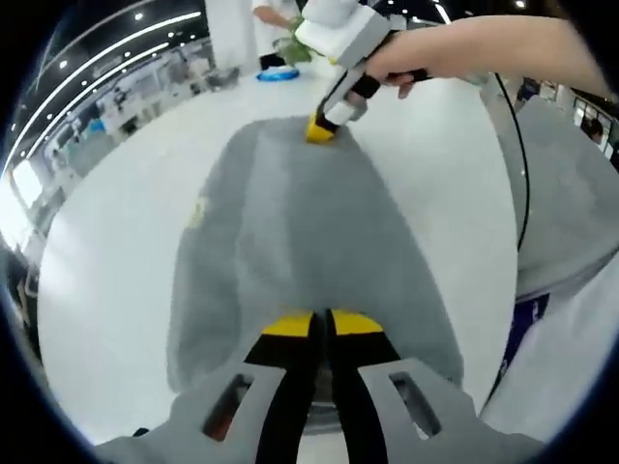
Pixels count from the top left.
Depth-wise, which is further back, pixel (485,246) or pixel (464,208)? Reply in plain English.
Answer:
Pixel (464,208), by depth.
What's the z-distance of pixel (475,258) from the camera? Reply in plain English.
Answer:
It's about 14.6 cm away.
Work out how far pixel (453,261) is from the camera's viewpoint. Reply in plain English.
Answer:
About 15.0 cm.
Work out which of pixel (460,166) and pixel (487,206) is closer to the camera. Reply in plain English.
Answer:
Pretty sure it's pixel (487,206).
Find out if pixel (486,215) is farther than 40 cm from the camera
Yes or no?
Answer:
no
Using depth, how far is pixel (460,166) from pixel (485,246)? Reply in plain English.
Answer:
About 14.6 cm.
